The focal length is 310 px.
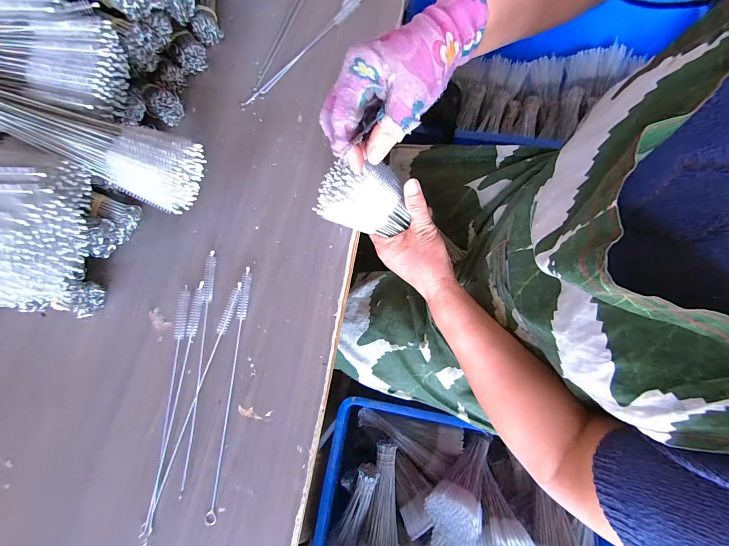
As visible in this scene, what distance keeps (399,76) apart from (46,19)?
0.331 m

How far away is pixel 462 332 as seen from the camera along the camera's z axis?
298 mm

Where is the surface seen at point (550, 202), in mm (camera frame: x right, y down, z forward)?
(141, -54, 235)

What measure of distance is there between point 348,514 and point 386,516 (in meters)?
0.082

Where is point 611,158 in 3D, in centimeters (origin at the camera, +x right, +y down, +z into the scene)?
(16.3, -7.6, 20.4)

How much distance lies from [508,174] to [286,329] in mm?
345

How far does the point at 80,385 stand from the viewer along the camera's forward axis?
0.319m

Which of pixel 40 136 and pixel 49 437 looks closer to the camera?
pixel 40 136

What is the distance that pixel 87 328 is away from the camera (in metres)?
0.333

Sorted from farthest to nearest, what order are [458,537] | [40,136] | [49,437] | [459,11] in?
[458,537] > [49,437] > [40,136] > [459,11]

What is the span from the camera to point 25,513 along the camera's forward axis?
0.283m

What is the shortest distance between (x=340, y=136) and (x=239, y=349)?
0.745 ft

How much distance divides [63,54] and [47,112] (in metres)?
0.061

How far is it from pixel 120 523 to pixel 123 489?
0.085ft

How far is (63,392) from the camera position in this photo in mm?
316

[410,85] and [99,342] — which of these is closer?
[410,85]

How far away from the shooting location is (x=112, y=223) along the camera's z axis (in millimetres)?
321

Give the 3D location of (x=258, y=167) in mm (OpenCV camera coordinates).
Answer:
(-130, -129, 380)

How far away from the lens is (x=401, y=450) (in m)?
0.720

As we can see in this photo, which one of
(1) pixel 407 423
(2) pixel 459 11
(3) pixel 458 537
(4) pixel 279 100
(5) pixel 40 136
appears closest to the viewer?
(2) pixel 459 11

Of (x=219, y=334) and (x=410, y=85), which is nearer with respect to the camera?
(x=410, y=85)

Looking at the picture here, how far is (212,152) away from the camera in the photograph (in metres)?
0.388

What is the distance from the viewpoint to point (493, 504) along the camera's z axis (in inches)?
25.05
